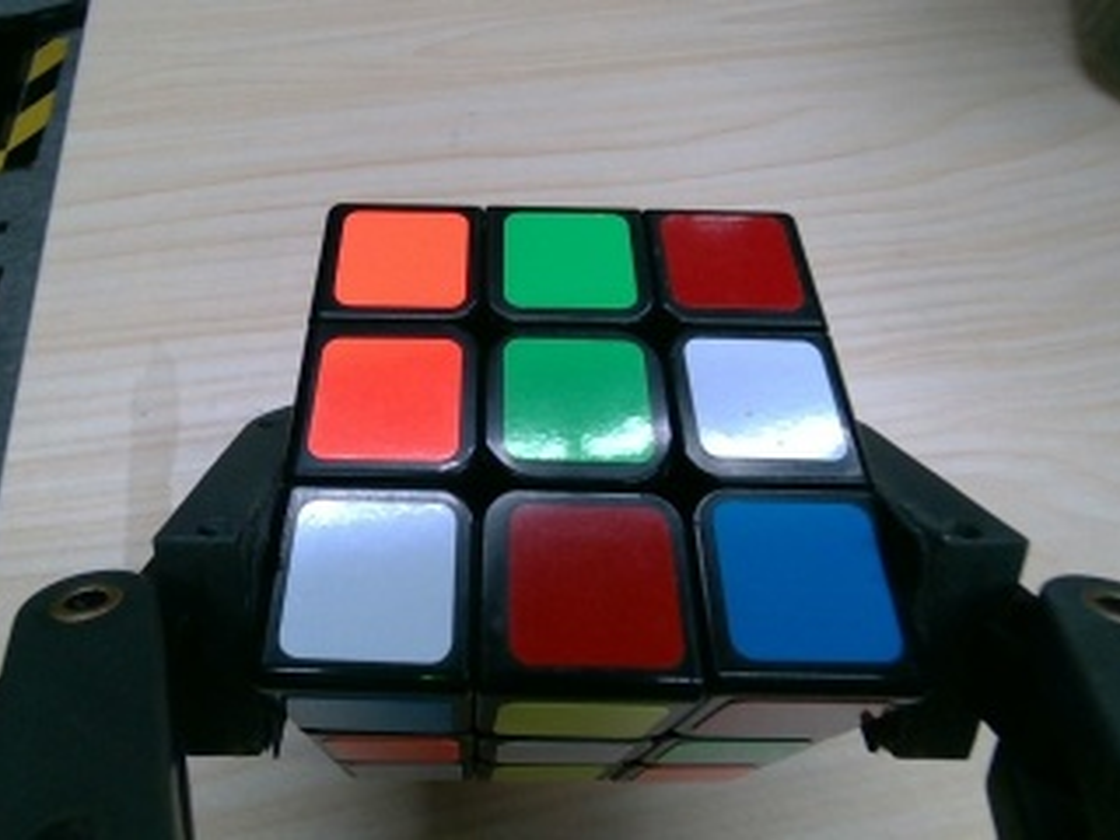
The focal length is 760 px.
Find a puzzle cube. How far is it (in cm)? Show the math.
Pixel: (579, 460)
Opposite edges: (280, 490), (872, 498)
Size in the image = √((872 − 280)² + (498 − 490)²) = 592 px
Actual size ≈ 5.2 cm
Depth = focal length × actual size ÷ size in the image = 760 × 5.2 ÷ 592 = 6.7 cm
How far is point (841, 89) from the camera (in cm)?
22.9
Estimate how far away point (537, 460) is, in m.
0.065
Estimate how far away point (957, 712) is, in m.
0.068
